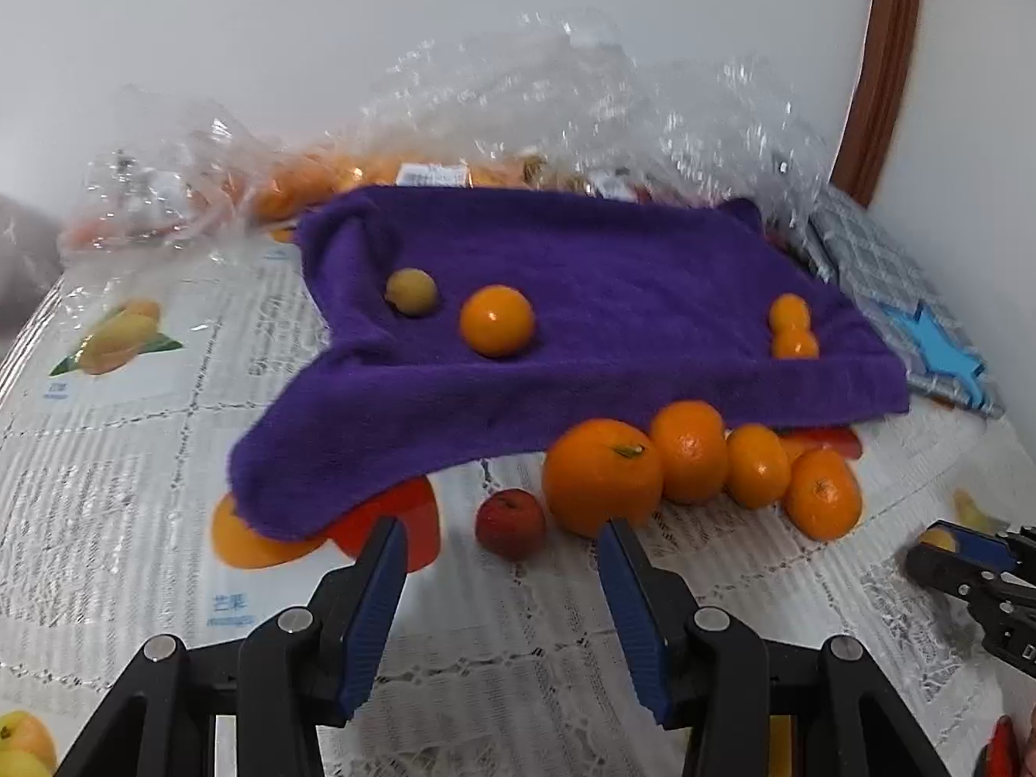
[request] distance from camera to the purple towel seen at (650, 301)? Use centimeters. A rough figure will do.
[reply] 29 cm.
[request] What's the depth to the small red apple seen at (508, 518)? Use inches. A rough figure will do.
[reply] 6 in.
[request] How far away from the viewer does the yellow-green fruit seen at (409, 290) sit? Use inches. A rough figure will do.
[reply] 9 in.
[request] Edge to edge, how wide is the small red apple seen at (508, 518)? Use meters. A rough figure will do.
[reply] 0.02 m.
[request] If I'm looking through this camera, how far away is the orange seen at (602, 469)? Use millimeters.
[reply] 148 mm.
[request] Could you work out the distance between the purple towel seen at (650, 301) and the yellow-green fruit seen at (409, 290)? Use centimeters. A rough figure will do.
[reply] 16 cm.
